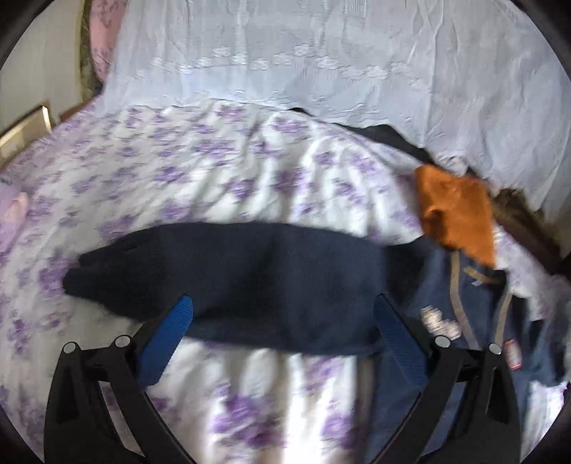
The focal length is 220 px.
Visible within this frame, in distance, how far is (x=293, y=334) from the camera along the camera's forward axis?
0.458 ft

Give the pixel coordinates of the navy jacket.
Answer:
(475, 321)

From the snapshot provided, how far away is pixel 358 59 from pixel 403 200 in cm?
35.0

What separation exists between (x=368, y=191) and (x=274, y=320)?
23.7 centimetres

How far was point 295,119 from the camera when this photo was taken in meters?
0.400

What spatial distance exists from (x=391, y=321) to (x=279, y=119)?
40.8 centimetres

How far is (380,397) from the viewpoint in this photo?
0.401 ft

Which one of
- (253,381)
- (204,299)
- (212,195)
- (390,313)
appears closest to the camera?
(390,313)

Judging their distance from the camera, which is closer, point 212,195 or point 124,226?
point 124,226

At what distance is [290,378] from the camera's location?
0.401ft

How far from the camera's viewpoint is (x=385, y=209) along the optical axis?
0.291m

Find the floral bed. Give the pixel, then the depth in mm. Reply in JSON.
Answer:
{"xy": [221, 171], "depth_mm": 278}

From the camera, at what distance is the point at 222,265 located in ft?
0.580

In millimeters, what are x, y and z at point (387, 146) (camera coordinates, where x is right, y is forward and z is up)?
(241, 440, 206)

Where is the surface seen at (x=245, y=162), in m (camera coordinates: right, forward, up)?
(-0.054, 0.301, 0.104)

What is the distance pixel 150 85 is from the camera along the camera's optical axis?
0.439 metres

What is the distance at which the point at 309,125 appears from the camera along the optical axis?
388mm

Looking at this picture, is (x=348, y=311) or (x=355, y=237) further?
(x=355, y=237)

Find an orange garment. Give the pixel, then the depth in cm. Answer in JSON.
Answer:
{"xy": [457, 218], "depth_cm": 26.9}

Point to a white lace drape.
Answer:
(321, 54)

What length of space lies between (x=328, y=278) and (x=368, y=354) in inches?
2.94
